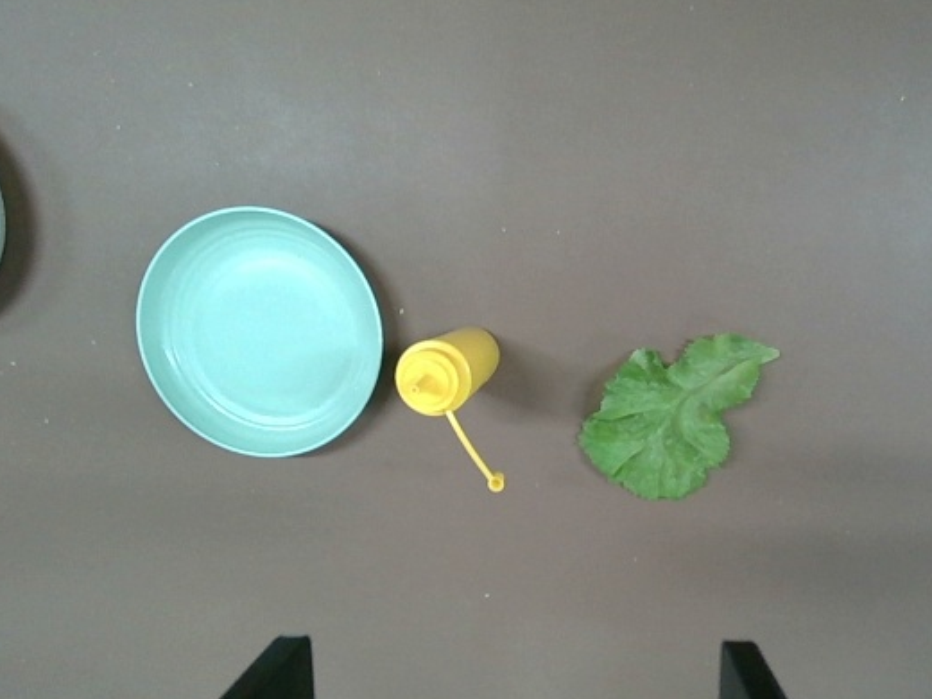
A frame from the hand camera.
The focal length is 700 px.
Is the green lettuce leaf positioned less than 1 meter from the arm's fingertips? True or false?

True

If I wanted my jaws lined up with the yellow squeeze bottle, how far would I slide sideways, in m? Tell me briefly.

Something like 0.060 meters left.

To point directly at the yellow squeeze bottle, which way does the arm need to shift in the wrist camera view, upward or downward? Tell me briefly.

Up, in its own frame.

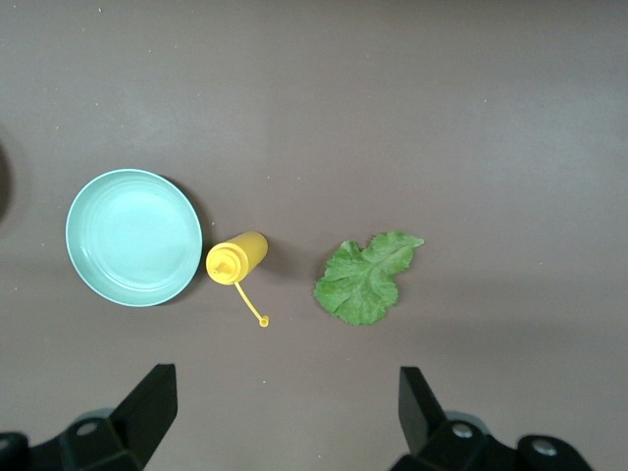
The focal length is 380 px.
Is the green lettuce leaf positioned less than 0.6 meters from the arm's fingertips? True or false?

True

